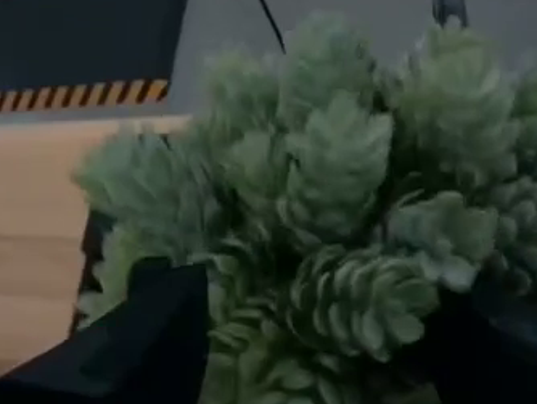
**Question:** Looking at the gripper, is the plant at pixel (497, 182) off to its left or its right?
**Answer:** Right, judging by the image.

